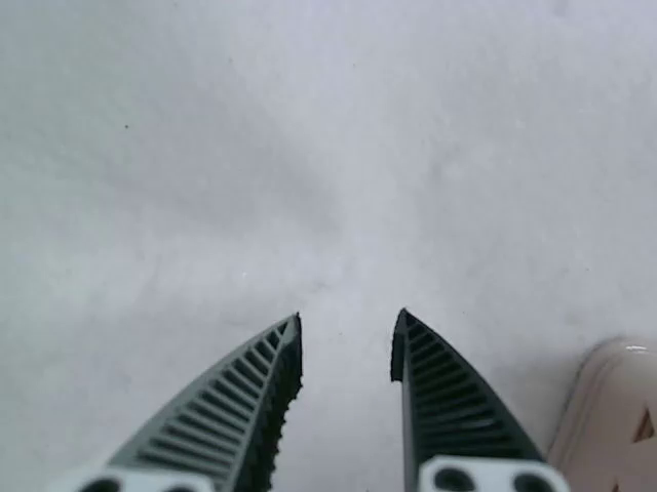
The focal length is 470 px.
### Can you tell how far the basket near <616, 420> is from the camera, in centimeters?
Close to 14.4 cm.

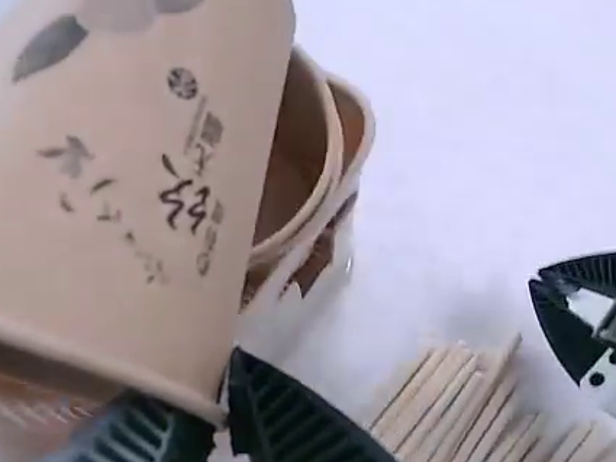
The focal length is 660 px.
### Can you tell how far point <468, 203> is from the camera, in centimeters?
Close to 33.9 cm.

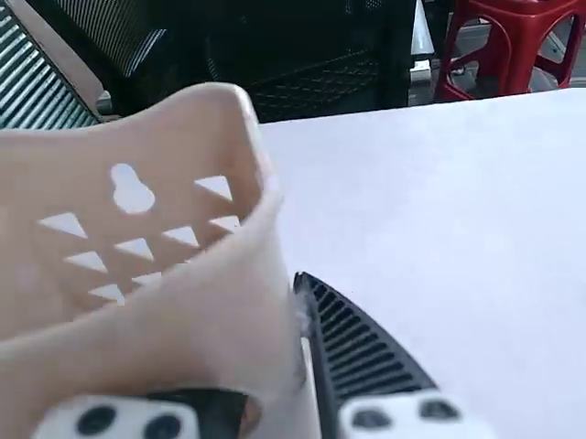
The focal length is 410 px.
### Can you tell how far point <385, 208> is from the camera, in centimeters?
Close to 27.6 cm.

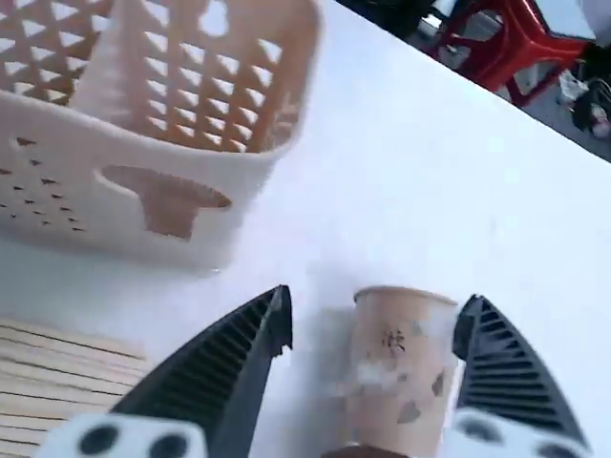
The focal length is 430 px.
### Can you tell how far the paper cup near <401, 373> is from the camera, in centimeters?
Close to 23.4 cm.

